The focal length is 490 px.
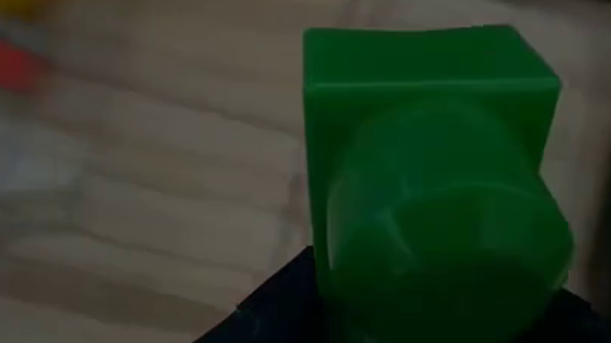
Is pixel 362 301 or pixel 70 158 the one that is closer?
pixel 362 301

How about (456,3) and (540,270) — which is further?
(456,3)

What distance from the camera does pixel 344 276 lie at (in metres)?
0.064

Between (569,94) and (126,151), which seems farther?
(126,151)

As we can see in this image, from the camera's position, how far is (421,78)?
0.221ft

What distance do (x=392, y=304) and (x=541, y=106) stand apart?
3.3 cm

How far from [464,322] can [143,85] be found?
0.973ft

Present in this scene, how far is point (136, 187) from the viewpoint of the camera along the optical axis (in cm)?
32.0

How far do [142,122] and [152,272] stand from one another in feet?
0.310

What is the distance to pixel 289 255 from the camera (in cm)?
30.6

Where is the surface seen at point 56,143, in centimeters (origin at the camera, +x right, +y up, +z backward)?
(-15.6, 1.8, -32.7)

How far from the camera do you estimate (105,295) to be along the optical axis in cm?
31.7

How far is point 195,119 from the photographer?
31.8 cm

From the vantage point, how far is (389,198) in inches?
2.36

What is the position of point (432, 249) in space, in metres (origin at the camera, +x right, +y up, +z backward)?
(0.015, -0.009, -0.058)

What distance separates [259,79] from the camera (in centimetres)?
31.5

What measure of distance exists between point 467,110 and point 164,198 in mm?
275

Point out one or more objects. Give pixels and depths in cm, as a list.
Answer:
- chunky green block [429, 195]: 5.8 cm
